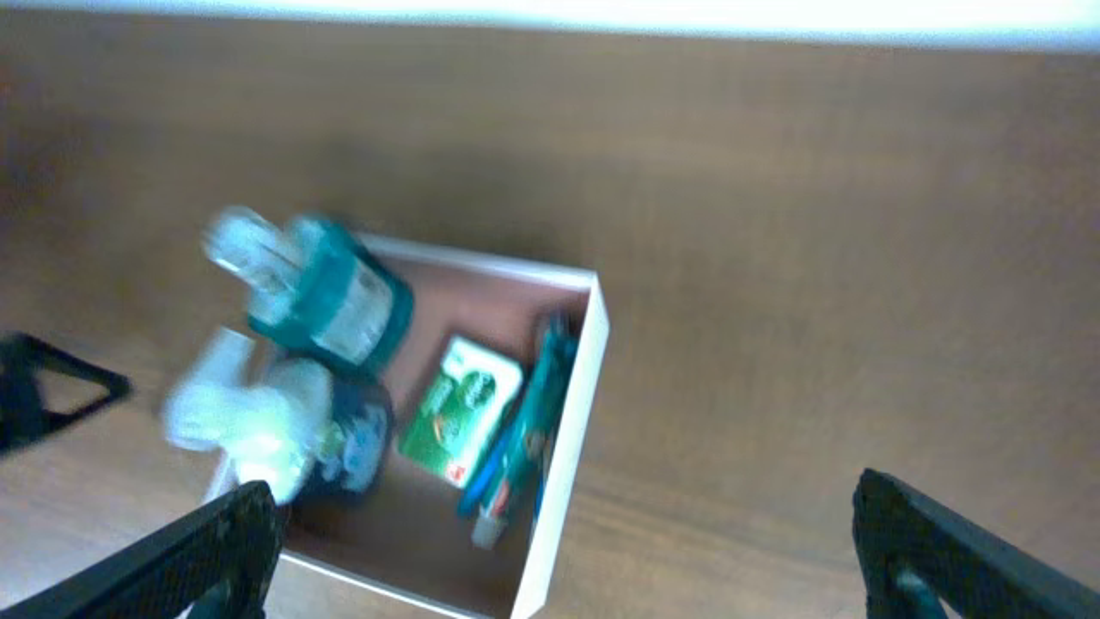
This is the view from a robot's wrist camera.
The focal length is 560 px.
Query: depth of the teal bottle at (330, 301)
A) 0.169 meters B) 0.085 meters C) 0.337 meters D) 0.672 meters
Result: C
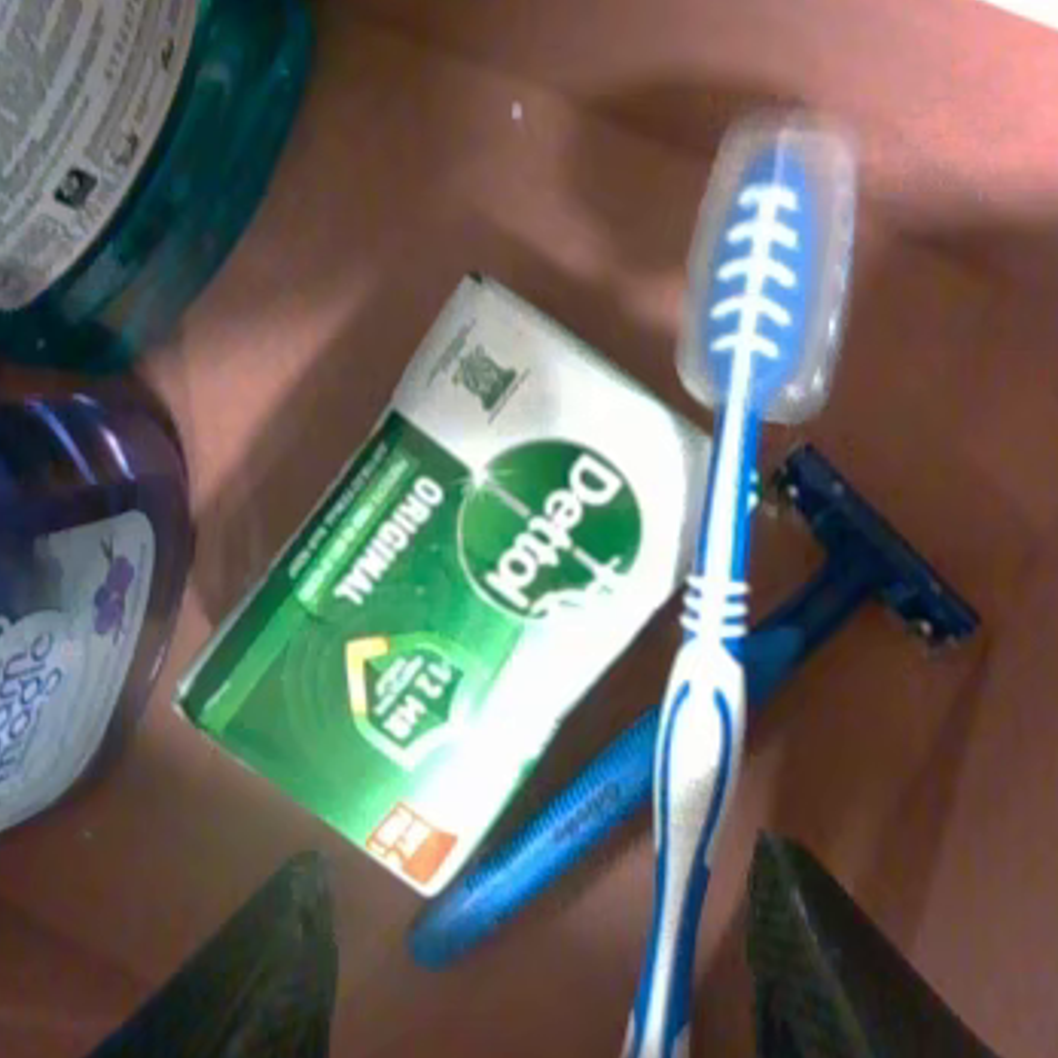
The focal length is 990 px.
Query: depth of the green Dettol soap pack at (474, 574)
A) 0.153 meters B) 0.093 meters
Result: A
